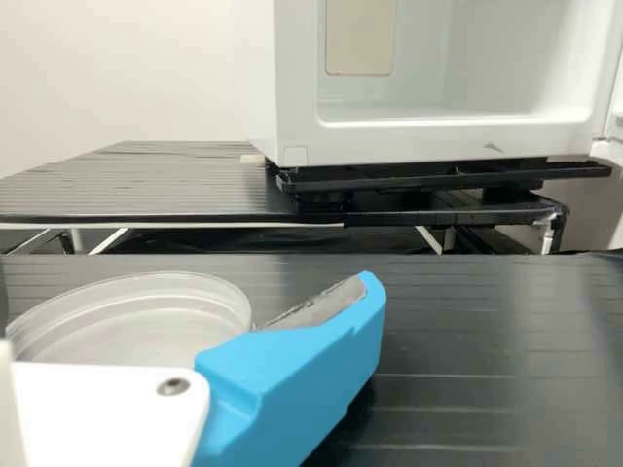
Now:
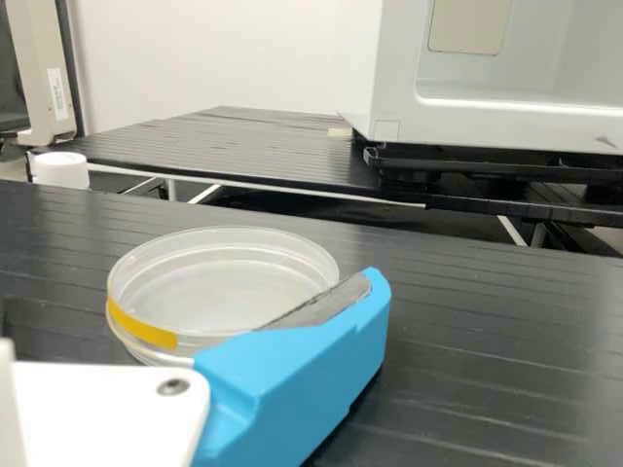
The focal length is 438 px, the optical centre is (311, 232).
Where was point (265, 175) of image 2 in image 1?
[177, 212]
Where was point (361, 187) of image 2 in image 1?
[279, 213]
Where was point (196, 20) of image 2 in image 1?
[85, 56]
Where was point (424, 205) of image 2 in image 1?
[342, 224]
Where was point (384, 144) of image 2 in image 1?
[295, 169]
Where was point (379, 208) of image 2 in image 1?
[299, 232]
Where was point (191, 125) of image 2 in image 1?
[91, 165]
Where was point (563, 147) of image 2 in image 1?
[458, 156]
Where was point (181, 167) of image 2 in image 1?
[84, 214]
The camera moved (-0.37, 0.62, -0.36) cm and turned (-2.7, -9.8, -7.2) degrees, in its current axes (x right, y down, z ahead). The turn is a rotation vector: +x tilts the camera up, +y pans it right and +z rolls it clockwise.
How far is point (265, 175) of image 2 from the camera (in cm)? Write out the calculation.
In image 1: (177, 212)
Lens distortion: small
With the camera's turn undone = (177, 212) rotated by (2.7, 9.8, 7.2) degrees = (260, 181)
Shift in y = 181 - 175 = 6 px, too small to triangulate
Depth by eye ~ 42.4 cm
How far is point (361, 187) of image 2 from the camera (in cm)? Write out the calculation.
In image 1: (279, 213)
Lens distortion: small
With the camera's turn undone = (279, 213) rotated by (2.7, 9.8, 7.2) degrees = (358, 193)
Shift in y = 193 - 187 = 6 px, too small to triangulate
Depth by eye ~ 40.5 cm
